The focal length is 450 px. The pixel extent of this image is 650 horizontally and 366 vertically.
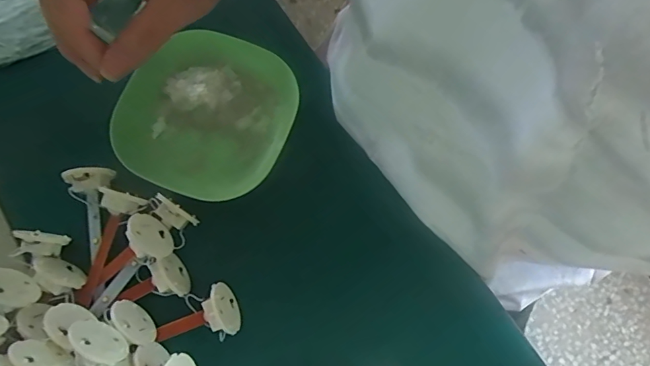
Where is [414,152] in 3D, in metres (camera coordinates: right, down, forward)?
(0.065, -0.022, 0.328)

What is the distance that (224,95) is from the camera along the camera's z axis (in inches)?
16.55

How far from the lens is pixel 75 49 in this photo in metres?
0.243

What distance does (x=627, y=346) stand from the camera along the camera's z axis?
41.93 inches

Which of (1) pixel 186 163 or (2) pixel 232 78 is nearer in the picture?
(1) pixel 186 163

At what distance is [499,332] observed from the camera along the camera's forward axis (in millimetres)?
380

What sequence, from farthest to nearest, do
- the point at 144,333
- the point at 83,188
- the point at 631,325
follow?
the point at 631,325
the point at 83,188
the point at 144,333

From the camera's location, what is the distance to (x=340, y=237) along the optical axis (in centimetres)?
42.1

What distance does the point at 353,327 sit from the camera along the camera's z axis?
39.2 cm

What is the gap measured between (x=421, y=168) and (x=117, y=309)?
0.247 meters

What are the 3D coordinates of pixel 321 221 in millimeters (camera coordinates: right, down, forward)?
(-3, 36, 422)

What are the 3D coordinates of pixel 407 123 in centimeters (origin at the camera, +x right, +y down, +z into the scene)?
(5.7, -4.1, 31.5)

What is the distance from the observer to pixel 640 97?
16.6 cm

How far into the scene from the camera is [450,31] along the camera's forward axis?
229 millimetres

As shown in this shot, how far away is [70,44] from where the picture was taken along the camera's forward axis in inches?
9.46

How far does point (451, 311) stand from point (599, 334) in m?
0.898

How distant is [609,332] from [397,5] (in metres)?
1.139

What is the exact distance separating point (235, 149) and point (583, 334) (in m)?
1.049

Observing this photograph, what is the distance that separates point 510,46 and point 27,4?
41.9 centimetres

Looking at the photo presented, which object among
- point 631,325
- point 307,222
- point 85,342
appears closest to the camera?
point 85,342

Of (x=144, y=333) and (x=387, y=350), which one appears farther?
(x=387, y=350)

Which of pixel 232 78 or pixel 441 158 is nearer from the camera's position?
pixel 441 158

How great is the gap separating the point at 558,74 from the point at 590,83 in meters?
0.017
